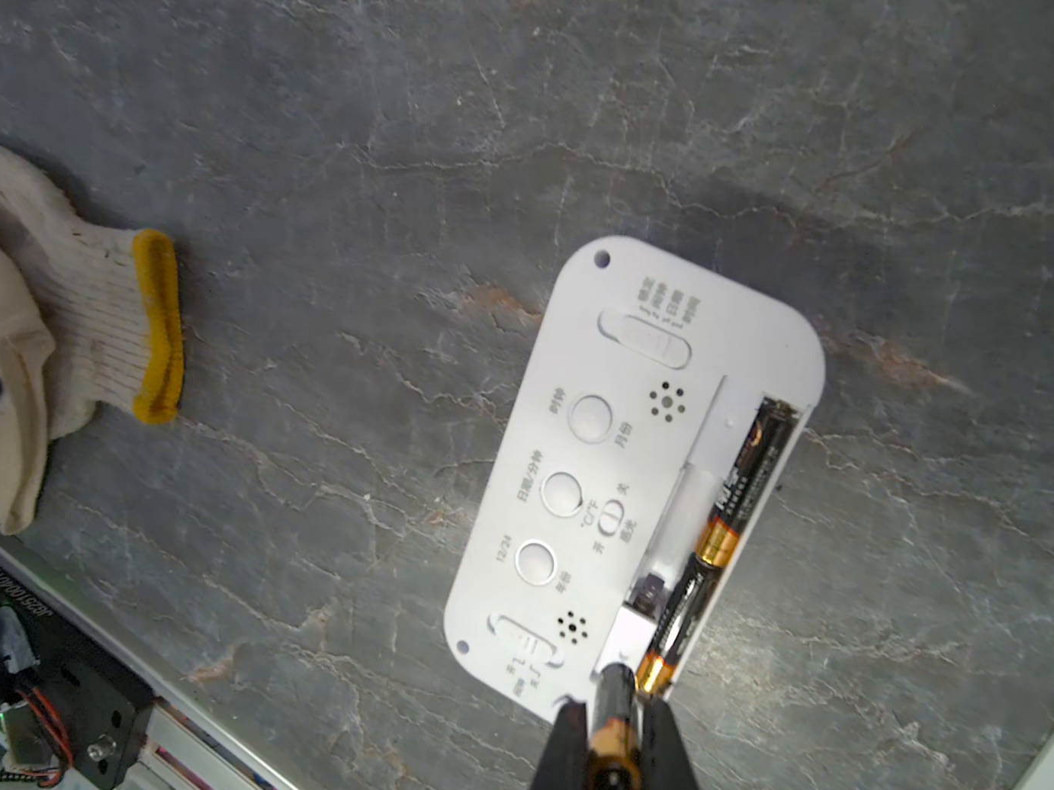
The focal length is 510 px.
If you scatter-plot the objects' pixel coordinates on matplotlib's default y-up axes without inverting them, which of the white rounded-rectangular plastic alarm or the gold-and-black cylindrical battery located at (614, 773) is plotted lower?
The white rounded-rectangular plastic alarm.
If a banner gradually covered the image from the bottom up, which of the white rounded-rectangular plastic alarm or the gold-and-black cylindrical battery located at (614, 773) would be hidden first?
The gold-and-black cylindrical battery.
